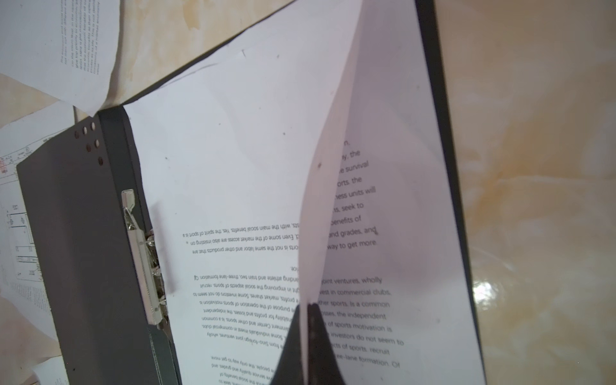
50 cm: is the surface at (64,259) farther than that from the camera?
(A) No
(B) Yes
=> (A) No
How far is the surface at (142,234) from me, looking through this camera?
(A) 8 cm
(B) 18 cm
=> (B) 18 cm
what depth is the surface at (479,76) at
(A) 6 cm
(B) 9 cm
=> (B) 9 cm
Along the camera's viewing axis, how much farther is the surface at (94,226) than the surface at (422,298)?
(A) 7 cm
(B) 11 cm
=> (B) 11 cm
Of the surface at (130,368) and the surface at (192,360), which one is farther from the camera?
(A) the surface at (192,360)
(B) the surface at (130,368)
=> (B) the surface at (130,368)
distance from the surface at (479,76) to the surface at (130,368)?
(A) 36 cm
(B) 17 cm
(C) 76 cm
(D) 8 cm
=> (A) 36 cm
